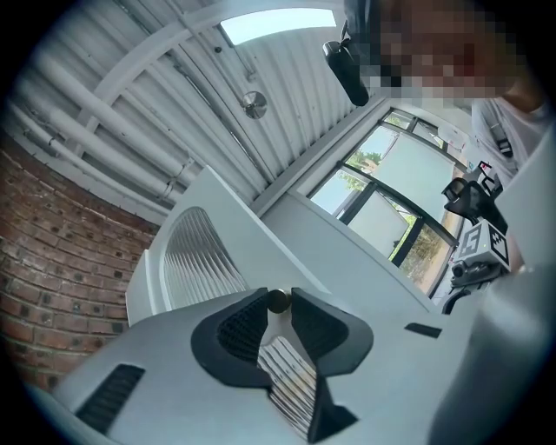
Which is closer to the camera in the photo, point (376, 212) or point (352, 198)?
point (376, 212)

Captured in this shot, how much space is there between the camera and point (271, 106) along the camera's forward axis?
110.5cm

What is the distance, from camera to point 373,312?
932mm

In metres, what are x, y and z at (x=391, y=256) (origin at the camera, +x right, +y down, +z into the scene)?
(1.416, 0.415, 1.304)

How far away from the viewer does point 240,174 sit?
4.694 ft

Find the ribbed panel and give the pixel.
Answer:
[191, 253]

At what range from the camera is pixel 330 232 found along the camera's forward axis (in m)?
1.375

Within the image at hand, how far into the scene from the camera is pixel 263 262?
0.132 m

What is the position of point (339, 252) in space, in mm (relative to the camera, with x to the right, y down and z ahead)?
(639, 300, 1266)

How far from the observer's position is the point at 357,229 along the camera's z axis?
1562 millimetres

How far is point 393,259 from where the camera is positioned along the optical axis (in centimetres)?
128.5

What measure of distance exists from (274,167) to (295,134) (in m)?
0.530

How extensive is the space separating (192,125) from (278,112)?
0.885 metres

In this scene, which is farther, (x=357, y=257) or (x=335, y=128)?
(x=335, y=128)

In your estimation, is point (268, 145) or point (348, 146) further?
point (348, 146)

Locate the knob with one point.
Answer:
[279,301]

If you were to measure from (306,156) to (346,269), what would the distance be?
158.0 centimetres

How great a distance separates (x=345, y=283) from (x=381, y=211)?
1140 millimetres

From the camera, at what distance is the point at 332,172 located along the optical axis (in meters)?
1.997
